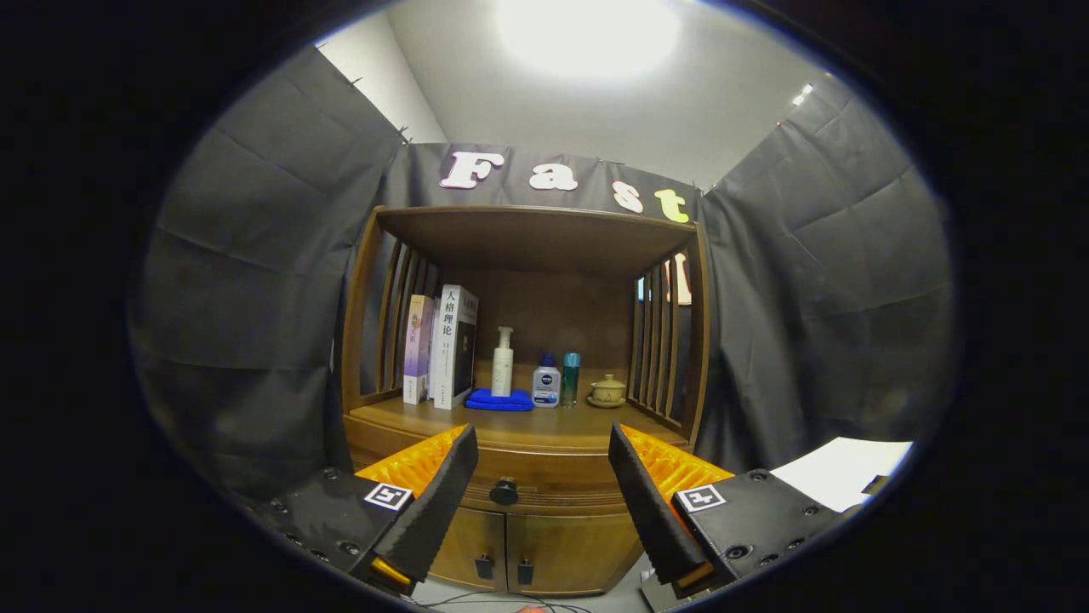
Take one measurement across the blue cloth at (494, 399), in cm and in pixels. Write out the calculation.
True span ≈ 13.0 cm
Edges: (467, 398), (532, 401)
Span in pixels = √((532 − 467)² + (401 − 398)²) = 65 px
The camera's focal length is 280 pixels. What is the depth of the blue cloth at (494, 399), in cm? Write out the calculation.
Depth = focal length × true span / span in pixels = 280 × 13.0 / 65 = 56.0 cm
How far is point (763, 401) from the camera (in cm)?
79.4
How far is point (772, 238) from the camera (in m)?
0.929
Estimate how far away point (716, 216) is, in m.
1.343
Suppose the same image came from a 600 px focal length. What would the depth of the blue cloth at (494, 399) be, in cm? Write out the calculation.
Depth = focal length × true span / span in pixels = 600 × 13.0 / 65 = 120.0 cm
